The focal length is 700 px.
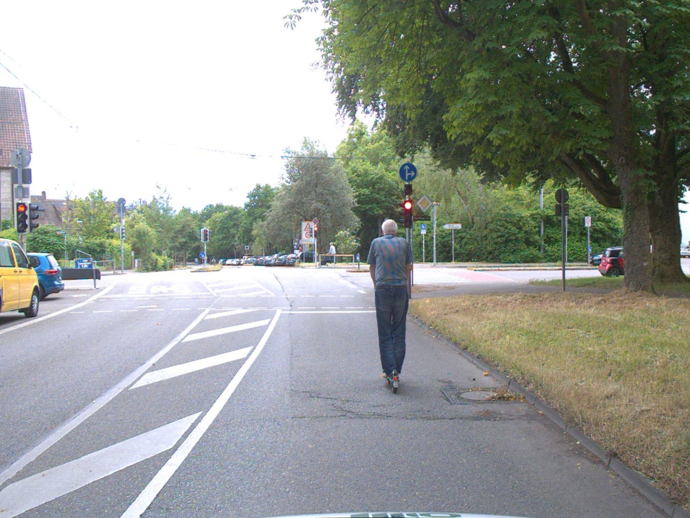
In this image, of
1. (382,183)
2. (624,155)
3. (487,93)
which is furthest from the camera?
(382,183)

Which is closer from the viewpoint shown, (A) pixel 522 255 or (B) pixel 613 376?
(B) pixel 613 376

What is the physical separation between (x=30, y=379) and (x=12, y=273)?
27.7 ft

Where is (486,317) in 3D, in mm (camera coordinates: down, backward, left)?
(1040, -12994, -2660)

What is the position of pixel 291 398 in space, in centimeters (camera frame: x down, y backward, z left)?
(143, -753, 58)

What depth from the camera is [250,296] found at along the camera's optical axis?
24.6 m

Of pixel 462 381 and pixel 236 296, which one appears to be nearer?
pixel 462 381

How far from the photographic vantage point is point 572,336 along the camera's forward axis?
32.0 ft

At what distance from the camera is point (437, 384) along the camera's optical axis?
8.29 meters

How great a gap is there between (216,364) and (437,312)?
6.78 metres

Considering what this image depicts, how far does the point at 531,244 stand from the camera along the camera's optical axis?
177 feet

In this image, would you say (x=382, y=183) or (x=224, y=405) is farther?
(x=382, y=183)

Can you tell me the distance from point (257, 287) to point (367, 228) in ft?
151

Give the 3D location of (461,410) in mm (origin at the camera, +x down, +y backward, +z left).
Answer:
(1443, -6924, -1164)

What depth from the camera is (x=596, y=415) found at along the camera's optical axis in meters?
5.88

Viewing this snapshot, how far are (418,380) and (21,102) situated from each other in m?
59.5

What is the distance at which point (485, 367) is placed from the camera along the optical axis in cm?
951

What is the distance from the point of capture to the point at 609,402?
612cm

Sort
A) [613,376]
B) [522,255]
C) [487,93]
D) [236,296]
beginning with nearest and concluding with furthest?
[613,376], [487,93], [236,296], [522,255]

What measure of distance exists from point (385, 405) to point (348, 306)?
43.5 ft

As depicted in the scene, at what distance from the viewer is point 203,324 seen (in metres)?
15.6

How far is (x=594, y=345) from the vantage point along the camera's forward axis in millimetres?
8911

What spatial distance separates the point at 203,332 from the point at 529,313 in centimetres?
638
